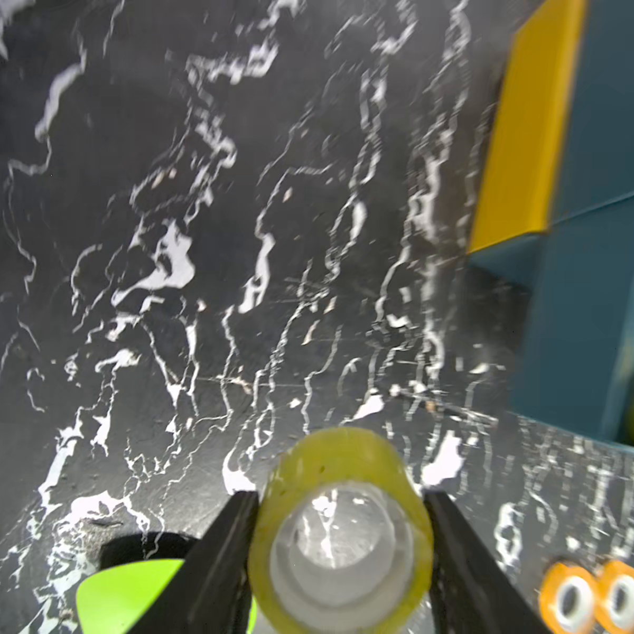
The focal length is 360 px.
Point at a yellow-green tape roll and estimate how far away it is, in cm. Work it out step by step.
Position in the image: (324, 463)
Edges: (255, 531), (431, 529)
Size in the image = sqrt((431 - 255)^2 + (531 - 529)^2) = 176 px
True size ≈ 3.8 cm
Depth = focal length * true size / size in the image = 360 * 3.8 / 176 = 7.8 cm
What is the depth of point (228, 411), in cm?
22.7
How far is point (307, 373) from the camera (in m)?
0.24
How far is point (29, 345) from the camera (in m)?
0.20
